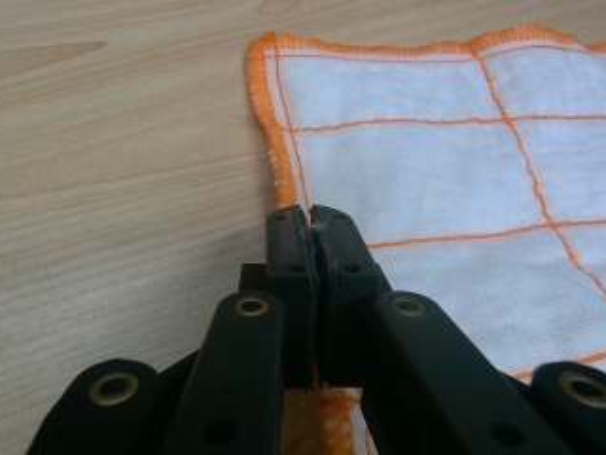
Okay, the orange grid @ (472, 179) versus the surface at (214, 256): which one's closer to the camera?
The surface at (214, 256).
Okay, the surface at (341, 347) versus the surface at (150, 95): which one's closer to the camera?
The surface at (341, 347).
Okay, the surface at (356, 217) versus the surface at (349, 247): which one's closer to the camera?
The surface at (349, 247).
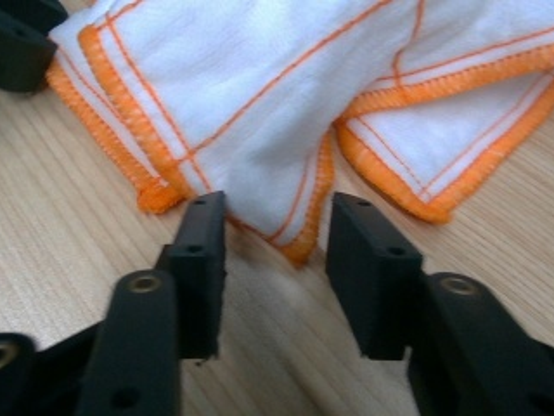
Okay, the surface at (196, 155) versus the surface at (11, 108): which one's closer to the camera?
The surface at (196, 155).
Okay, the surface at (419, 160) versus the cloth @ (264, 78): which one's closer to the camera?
The cloth @ (264, 78).
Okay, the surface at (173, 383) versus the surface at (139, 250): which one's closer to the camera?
The surface at (173, 383).
